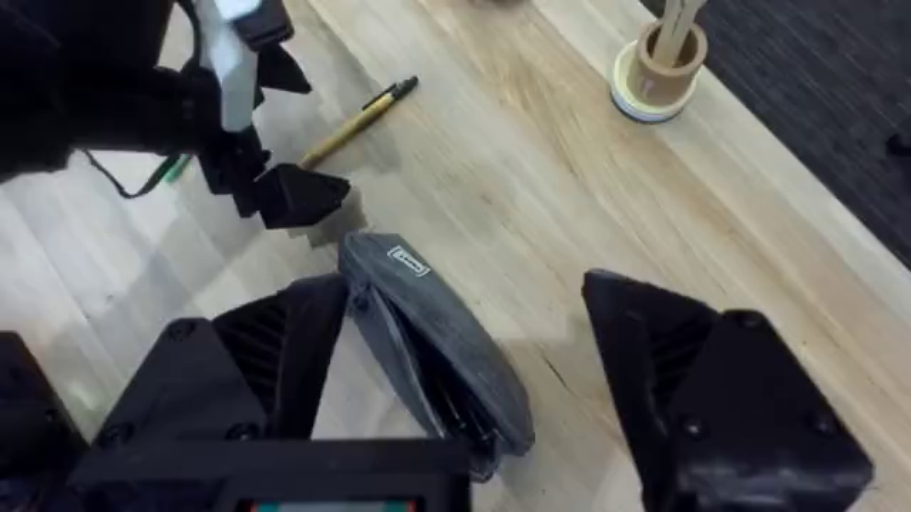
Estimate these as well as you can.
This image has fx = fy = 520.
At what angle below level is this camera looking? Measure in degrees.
Roughly 80°

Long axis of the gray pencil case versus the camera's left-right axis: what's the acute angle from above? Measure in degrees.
Roughly 52°

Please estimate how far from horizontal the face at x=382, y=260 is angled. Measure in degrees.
Roughly 66°

